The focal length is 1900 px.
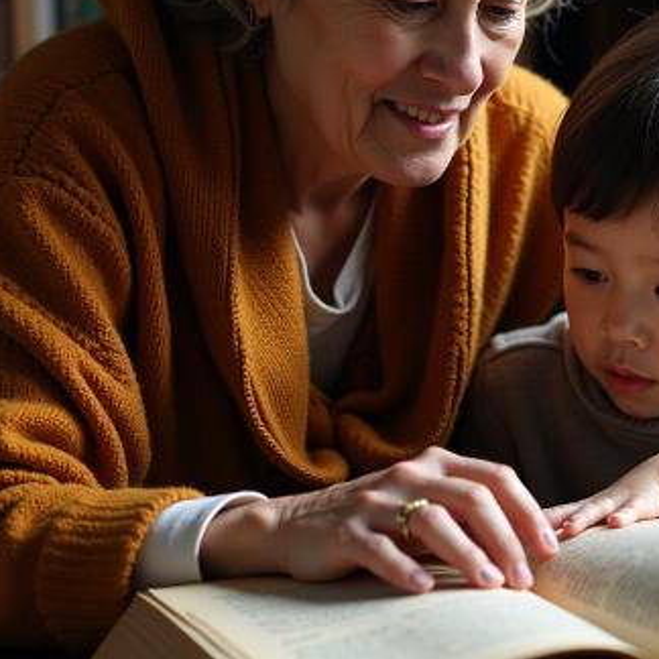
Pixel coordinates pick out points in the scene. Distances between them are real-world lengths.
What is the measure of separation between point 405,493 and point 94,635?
0.23 meters

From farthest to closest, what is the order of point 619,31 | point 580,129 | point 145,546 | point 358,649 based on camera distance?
point 619,31 → point 580,129 → point 145,546 → point 358,649

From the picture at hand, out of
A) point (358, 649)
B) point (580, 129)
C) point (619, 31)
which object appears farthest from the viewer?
point (619, 31)

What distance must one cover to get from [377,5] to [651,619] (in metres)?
0.61

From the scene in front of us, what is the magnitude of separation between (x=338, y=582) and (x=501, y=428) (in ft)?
1.58

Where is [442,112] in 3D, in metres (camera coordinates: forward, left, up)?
(1.52, -0.09, 0.17)

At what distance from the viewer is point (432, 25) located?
1473 mm

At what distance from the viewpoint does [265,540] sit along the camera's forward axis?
1.21 m

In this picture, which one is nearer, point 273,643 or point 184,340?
point 273,643

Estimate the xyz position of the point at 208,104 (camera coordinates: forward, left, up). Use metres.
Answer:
(1.58, 0.10, 0.19)

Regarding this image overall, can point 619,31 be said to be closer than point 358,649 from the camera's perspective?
No

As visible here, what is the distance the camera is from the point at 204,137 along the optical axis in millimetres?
1576

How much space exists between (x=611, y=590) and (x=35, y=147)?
2.09 ft

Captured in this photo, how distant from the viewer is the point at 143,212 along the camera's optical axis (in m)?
1.51

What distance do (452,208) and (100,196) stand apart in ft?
1.13

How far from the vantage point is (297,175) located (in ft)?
5.50

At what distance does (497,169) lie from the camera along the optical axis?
1742 mm

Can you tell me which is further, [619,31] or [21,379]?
[619,31]

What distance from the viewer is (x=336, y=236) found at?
1.72 meters

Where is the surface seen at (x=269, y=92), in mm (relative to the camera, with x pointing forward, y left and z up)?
(1642, 52, 205)

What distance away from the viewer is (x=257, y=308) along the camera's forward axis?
5.19 feet

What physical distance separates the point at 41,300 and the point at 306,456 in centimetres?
30

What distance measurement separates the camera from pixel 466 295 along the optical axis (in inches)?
65.3
